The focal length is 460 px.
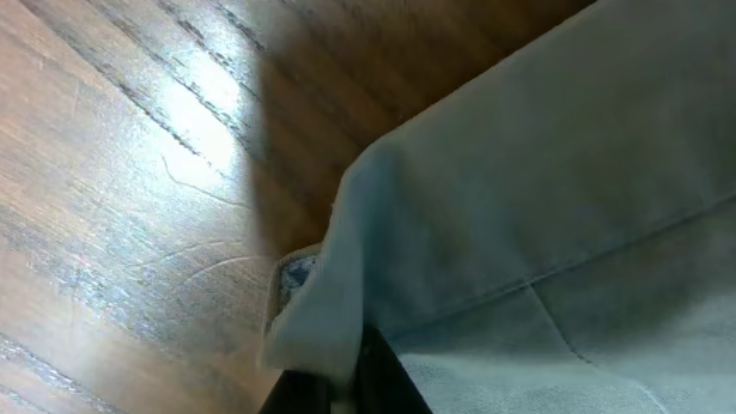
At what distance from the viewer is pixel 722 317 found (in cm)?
9.4

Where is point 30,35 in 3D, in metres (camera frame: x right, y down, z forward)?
(-0.054, -0.027, 0.068)

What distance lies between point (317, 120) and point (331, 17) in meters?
0.017

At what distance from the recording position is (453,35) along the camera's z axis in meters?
0.070

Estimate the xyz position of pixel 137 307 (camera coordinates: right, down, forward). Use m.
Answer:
(-0.050, 0.022, 0.098)

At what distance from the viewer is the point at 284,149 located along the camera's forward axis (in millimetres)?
79

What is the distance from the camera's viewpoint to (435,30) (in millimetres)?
69

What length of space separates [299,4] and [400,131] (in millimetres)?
25

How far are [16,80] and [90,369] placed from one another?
0.232 ft

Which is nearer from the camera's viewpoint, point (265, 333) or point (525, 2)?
point (525, 2)

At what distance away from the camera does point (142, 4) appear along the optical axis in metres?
0.066

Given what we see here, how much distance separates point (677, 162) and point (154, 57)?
0.089 metres

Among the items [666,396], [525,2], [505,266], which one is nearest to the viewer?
[525,2]

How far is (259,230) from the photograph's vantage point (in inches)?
3.44

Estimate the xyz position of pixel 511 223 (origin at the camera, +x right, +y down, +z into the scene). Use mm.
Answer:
(26, 3, 84)

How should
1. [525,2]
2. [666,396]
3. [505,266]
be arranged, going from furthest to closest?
[666,396]
[505,266]
[525,2]

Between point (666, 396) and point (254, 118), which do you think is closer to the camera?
point (254, 118)

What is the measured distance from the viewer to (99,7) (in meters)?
0.066

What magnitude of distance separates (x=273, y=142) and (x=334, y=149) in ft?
0.035

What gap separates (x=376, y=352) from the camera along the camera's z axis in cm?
7.9

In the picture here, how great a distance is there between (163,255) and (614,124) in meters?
0.086

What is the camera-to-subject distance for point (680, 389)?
0.351 ft
